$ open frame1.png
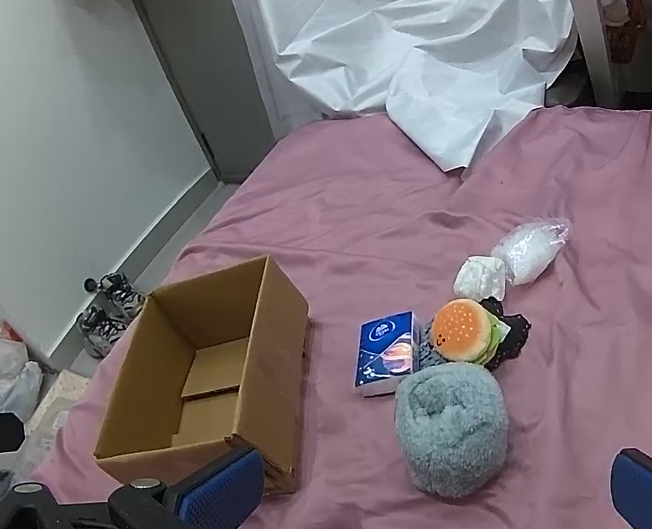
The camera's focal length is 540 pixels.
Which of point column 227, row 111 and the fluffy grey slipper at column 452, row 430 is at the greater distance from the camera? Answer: point column 227, row 111
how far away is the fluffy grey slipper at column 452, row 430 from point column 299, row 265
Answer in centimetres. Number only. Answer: 35
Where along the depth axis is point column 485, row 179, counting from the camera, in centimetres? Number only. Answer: 64
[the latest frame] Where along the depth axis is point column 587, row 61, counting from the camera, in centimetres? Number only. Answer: 82
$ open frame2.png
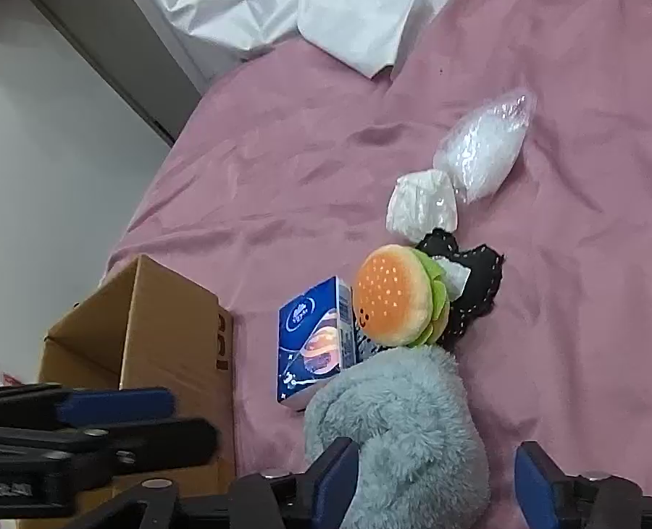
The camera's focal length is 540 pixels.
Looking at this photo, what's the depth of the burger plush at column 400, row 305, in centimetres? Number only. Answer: 27
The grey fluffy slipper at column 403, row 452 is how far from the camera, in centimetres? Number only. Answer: 20
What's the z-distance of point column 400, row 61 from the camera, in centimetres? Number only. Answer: 50
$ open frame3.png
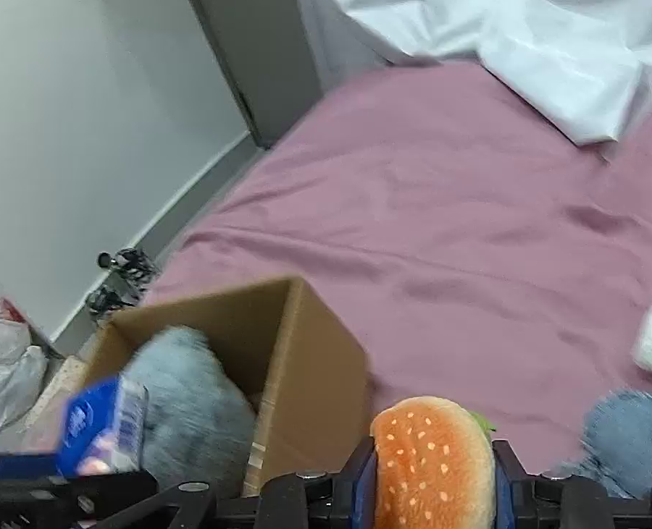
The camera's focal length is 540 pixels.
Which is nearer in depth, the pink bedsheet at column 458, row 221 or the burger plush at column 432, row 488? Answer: burger plush
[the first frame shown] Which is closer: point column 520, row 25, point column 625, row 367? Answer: point column 625, row 367
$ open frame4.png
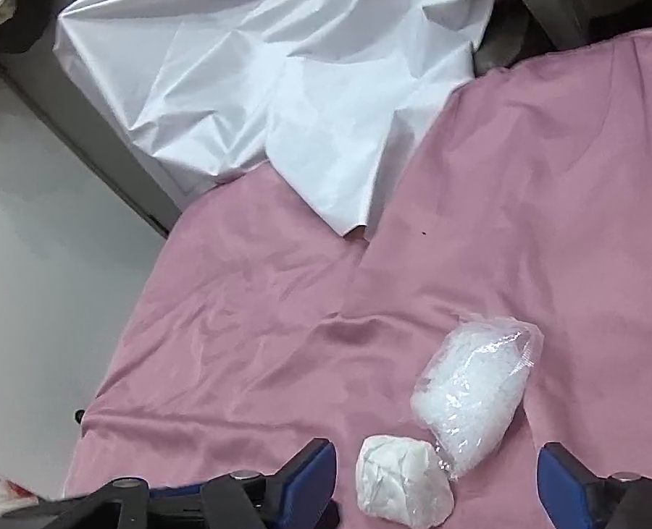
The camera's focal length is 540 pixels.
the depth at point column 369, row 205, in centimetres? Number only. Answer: 43
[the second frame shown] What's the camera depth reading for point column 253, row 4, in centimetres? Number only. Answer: 76
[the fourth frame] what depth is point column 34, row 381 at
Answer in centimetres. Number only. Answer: 139
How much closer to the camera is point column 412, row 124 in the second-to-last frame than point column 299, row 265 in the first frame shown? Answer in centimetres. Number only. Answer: 10
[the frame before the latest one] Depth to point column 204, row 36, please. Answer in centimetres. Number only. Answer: 160
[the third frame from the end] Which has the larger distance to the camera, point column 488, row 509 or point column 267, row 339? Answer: point column 267, row 339
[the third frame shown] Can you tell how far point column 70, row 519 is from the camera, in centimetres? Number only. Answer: 16
